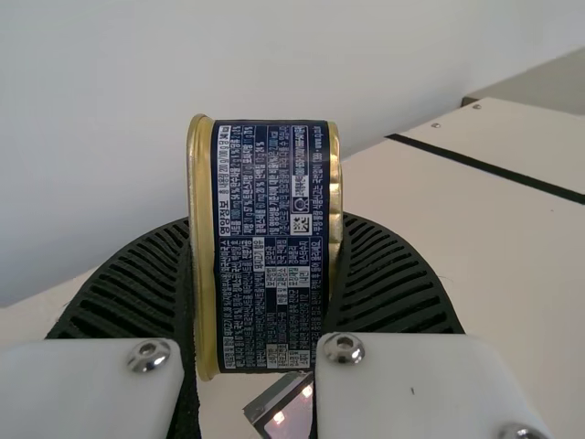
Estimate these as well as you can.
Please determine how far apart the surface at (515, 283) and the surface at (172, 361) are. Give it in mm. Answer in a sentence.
The 3D distance between the surface at (515, 283) and the surface at (172, 361) comes to 341mm.
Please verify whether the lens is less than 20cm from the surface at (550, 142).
no
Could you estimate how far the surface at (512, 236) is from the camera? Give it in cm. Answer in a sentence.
The distance from the camera to the surface at (512, 236) is 36.9cm.
